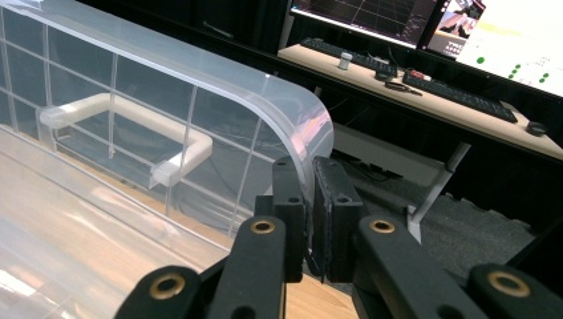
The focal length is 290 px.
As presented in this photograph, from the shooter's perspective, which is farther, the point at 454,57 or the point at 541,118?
the point at 541,118

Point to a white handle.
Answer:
(149,118)

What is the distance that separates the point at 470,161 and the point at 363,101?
1285mm

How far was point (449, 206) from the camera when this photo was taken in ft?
6.114

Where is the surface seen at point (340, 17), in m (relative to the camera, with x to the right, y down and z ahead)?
(0.277, -0.657, 1.332)

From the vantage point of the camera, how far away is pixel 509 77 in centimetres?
119.0

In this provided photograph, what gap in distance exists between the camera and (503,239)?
1.708m

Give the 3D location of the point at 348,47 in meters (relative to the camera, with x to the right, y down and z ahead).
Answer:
(0.339, -0.563, 1.443)

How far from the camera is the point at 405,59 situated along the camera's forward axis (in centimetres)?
135.4

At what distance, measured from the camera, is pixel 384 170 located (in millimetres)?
1971

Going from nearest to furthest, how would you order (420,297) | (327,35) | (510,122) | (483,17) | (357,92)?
(420,297), (357,92), (510,122), (483,17), (327,35)

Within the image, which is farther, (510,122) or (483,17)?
(483,17)

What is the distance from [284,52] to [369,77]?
1.088 ft

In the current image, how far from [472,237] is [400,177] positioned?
21.76 inches

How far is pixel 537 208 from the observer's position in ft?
5.941

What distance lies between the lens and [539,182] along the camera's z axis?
173.2 centimetres

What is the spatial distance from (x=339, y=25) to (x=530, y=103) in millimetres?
1075

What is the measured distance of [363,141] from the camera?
60.57 inches
